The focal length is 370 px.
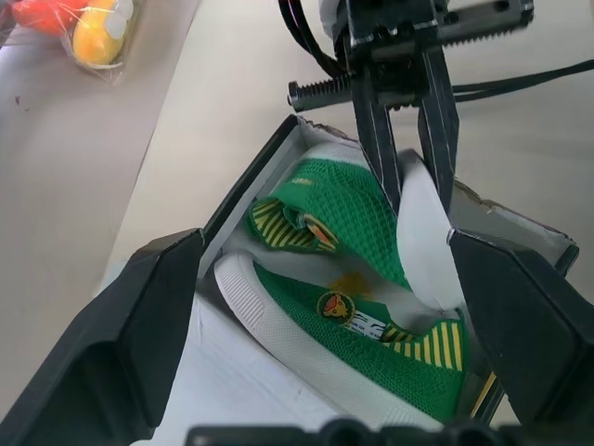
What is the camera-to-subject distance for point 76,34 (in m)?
0.361

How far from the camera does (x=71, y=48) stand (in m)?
0.375

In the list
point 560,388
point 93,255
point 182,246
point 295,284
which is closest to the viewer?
point 560,388

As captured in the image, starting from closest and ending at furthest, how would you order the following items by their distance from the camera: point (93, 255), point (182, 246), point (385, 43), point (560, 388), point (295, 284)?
point (560, 388) → point (182, 246) → point (385, 43) → point (295, 284) → point (93, 255)

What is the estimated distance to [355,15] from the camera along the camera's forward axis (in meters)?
0.148

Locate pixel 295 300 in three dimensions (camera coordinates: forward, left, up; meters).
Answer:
(0.202, 0.001, -0.041)

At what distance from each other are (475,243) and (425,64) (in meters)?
0.096

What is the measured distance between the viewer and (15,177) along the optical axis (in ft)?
1.135

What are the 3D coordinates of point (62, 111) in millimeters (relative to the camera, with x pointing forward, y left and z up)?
(365, 237, 115)

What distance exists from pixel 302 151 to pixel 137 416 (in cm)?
20.0

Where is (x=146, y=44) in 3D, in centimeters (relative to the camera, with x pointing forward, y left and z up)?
(37.5, 15.7, 18.8)

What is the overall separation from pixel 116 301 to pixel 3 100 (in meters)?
0.455

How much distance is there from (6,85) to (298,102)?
38.4cm

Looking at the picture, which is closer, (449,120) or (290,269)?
(449,120)

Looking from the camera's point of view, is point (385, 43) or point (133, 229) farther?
point (133, 229)

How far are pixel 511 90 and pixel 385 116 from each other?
0.167 m

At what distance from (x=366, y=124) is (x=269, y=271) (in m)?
0.104

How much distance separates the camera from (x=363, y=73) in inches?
6.33

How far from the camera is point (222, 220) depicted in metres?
0.222

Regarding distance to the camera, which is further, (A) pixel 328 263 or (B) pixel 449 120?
(A) pixel 328 263

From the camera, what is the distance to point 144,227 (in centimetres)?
29.9

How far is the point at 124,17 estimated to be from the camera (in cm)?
37.0

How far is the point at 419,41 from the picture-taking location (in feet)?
0.479
